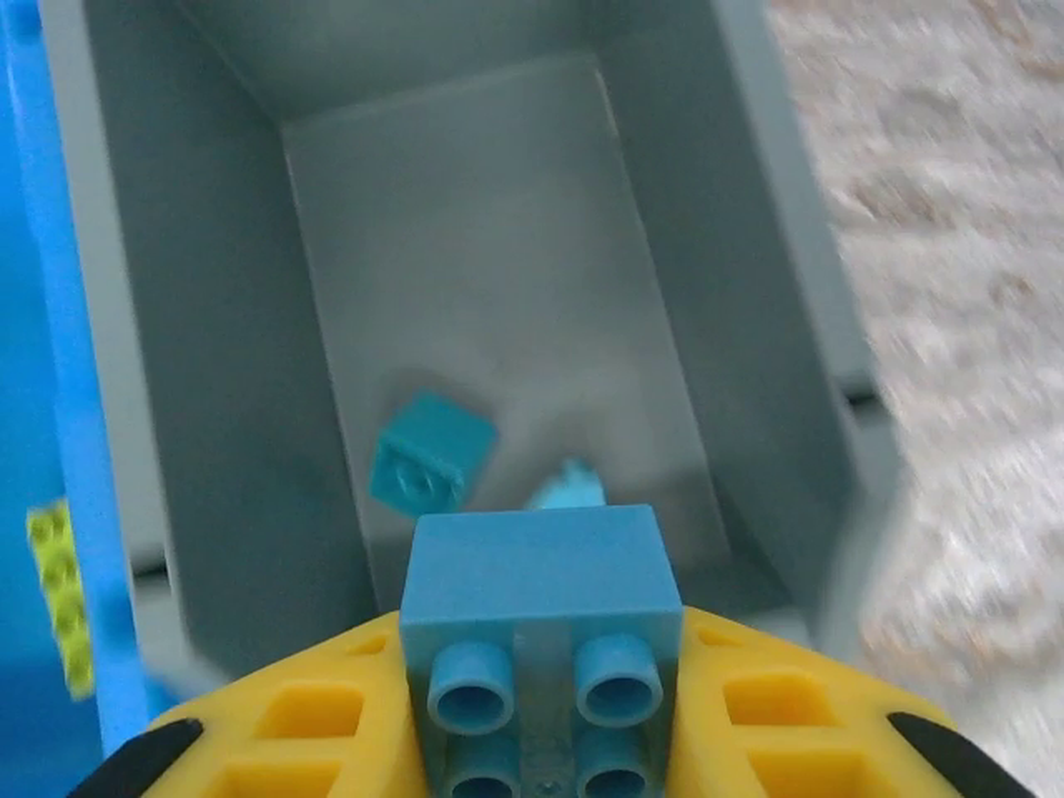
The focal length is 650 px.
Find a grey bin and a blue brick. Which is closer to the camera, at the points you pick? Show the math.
Grey bin: at (541, 211), depth ≈ 24.8 cm
Blue brick: at (541, 619), depth ≈ 6.6 cm
Comparison: 6.6 < 24.8
Answer: blue brick
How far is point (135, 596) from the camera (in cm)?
12.5
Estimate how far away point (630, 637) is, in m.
0.068
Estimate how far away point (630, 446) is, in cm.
23.6
